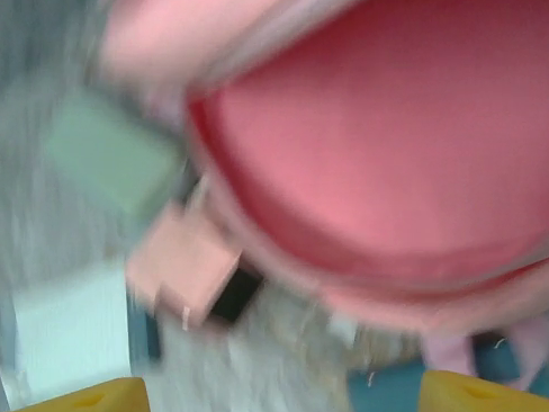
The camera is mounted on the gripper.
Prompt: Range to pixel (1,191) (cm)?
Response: ~48.7 cm

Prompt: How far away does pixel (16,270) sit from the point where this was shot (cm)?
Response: ~42.5 cm

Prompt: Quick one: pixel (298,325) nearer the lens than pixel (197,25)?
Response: nope

